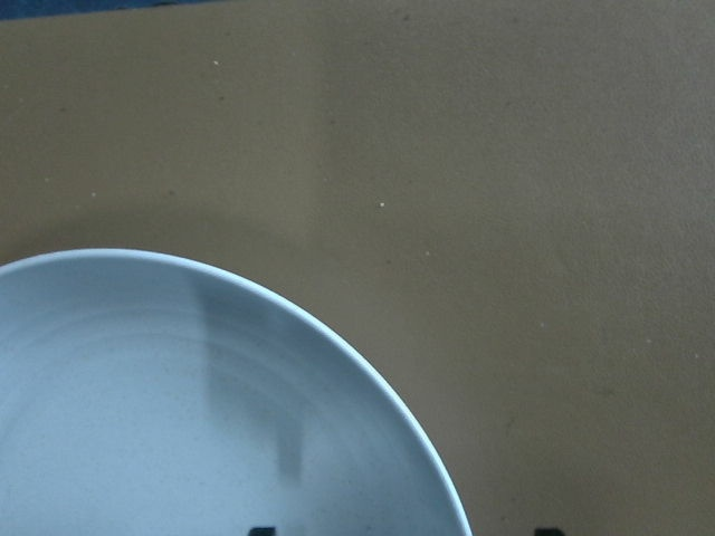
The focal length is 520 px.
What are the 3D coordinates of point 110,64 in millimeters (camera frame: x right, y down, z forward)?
(-88, -72, 183)

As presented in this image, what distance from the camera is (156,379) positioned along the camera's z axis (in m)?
0.18

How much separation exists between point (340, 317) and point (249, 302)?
0.03 meters

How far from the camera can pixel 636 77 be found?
16.0 cm

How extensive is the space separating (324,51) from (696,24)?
0.380ft

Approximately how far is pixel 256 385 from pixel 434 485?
0.220 ft

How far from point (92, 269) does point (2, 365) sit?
5.6 cm

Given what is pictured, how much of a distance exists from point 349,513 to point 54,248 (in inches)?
5.64

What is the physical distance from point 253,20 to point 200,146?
1.82 inches

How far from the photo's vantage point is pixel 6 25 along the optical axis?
0.19 m

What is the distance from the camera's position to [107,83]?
18.3 cm

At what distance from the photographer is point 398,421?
0.15 metres

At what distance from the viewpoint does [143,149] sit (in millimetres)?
183

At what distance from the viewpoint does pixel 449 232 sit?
171mm

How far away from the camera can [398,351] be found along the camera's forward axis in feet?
0.58

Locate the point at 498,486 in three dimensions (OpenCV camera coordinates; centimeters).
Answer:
(4.7, 7.5, 17.5)

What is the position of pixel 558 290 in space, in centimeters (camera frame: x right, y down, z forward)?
(6.5, 0.8, 16.8)

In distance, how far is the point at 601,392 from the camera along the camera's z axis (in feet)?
0.55
